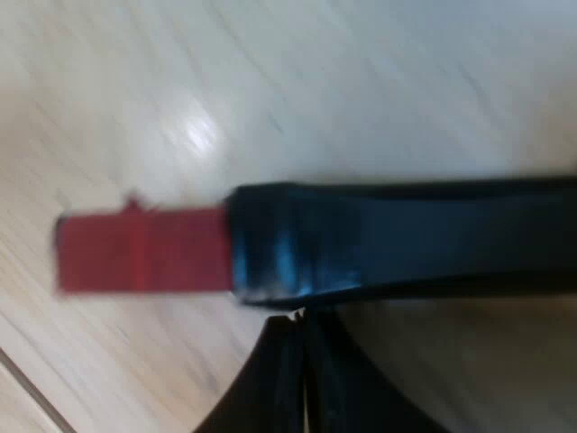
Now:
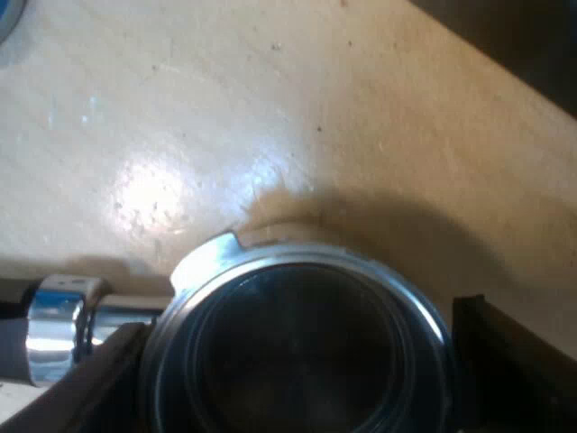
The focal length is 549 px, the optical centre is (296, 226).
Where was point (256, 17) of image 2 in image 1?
out of view
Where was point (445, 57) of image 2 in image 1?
out of view
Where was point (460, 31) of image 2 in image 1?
out of view
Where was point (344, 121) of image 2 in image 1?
out of view
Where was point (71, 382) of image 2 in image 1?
on the gripper
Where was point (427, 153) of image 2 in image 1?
out of view
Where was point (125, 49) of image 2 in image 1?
out of view
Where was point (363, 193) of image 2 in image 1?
out of view
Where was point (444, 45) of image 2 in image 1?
out of view
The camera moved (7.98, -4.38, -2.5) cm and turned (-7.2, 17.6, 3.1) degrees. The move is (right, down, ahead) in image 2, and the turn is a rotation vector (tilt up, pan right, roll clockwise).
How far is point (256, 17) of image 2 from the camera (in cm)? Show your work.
In image 1: out of view, so can't triangulate
Estimated depth: about 12.4 cm
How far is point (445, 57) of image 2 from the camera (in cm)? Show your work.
In image 1: out of view, so can't triangulate
Estimated depth: about 12.3 cm
